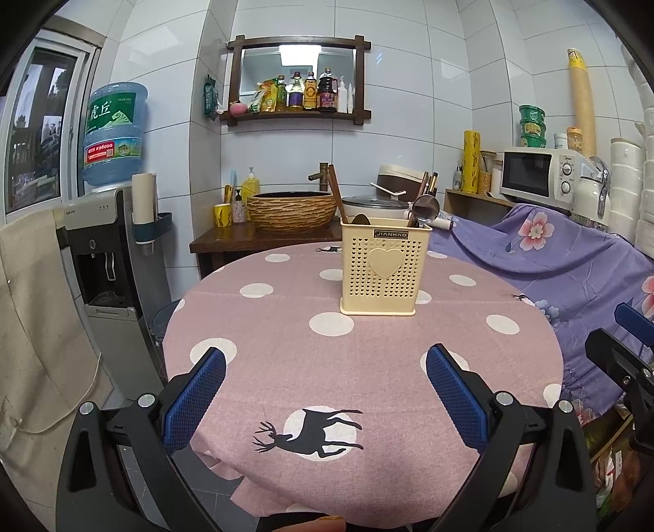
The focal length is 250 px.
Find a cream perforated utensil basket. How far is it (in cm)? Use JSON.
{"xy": [382, 273], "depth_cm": 39.2}
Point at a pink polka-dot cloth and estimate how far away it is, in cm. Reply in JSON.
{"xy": [286, 339], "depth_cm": 35.8}
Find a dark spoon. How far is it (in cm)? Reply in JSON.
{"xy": [360, 219], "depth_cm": 39.3}
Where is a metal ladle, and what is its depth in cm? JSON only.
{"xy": [425, 210], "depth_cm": 37.6}
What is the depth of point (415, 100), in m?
1.124
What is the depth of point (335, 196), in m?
0.376
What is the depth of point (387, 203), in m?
0.939
